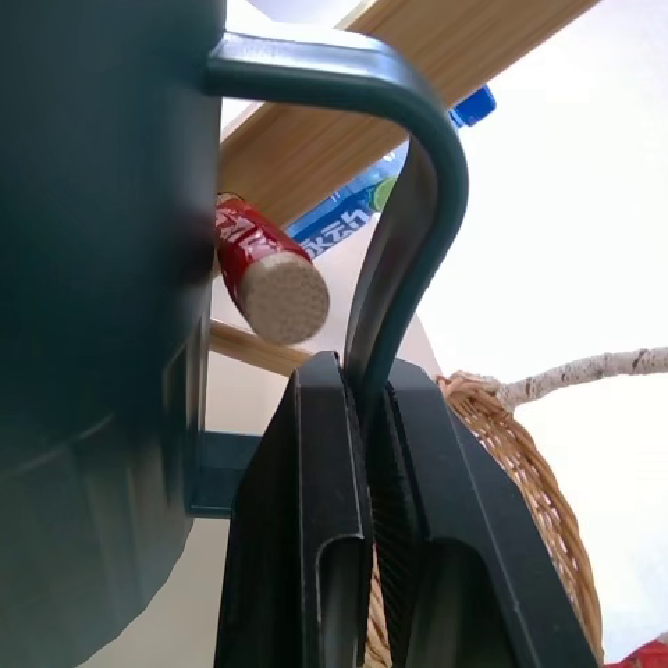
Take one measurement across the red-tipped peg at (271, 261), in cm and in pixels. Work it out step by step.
Actual size ≈ 1.0 cm
Edges: (228, 290), (296, 245)
Size in pixels = √((296 − 228)² + (290 − 245)²) = 82 px
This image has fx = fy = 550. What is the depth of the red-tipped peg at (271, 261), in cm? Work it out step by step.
Depth = focal length × actual size ÷ size in pixels = 550 × 1.0 ÷ 82 = 6.7 cm
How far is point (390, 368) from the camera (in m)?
0.07
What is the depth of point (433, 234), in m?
0.06
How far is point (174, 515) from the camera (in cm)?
10.2
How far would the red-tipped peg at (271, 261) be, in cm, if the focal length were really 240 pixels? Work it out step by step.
Depth = focal length × actual size ÷ size in pixels = 240 × 1.0 ÷ 82 = 2.9 cm
